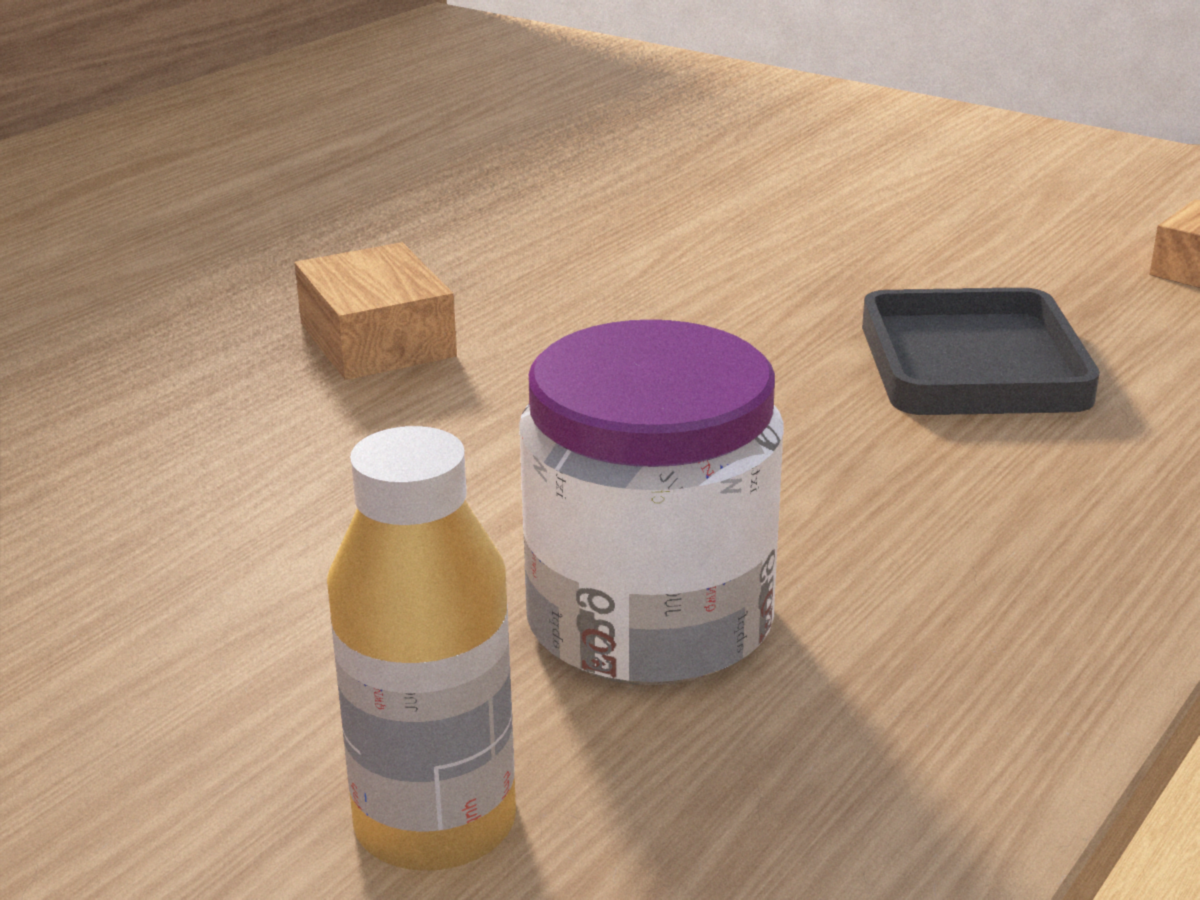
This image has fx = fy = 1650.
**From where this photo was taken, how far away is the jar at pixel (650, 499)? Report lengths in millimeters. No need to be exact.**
511 mm

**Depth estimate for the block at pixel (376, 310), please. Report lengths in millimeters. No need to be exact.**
743 mm

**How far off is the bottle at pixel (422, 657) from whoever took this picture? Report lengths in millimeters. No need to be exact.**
441 mm

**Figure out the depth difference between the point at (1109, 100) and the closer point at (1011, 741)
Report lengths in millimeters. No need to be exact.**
3186 mm

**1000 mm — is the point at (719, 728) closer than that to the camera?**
yes

